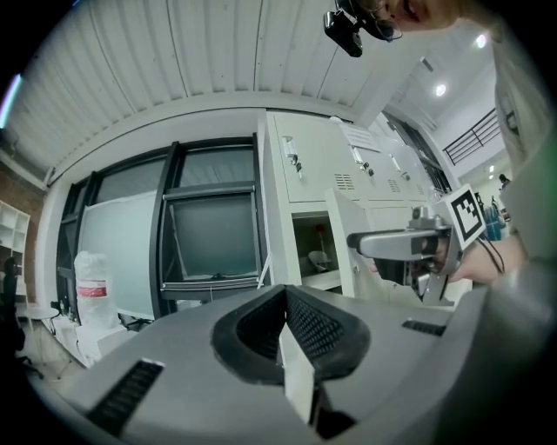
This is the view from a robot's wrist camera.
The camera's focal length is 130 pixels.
The z-distance from the camera to point (191, 157) is 1.29 meters.
The nearer to the camera, of point (389, 158) and point (176, 242), is point (389, 158).
The range from the camera to point (281, 212) is 0.35 meters.
